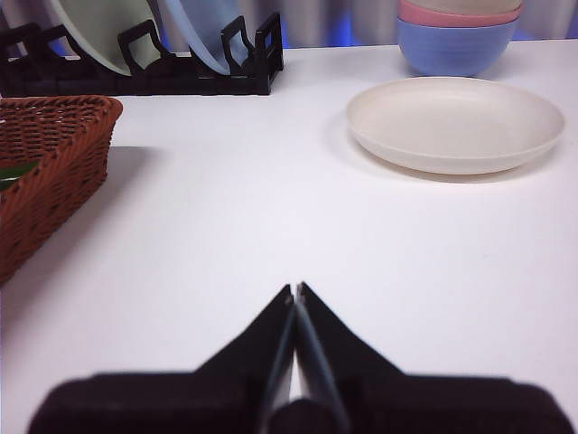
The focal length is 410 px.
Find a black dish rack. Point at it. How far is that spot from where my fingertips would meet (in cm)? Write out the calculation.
Where the fingertips would meet: pixel (299, 313), depth ≈ 12.3 cm
Black dish rack: pixel (42, 72), depth ≈ 59.0 cm
Forward = object depth − fingertip depth = 59.0 − 12.3 = 46.7 cm
Right of the fingertips ≈ -36.7 cm
Down from the fingertips ≈ -23.7 cm
Straight-line distance = √(forward² + right² + down²) = √(46.7² + (-36.7)² + (-23.7)²) = 63.9 cm
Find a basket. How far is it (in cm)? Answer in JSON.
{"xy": [34, 199], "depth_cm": 28.1}
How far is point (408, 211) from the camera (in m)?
0.321
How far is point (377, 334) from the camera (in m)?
0.230
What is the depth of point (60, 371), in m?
0.224
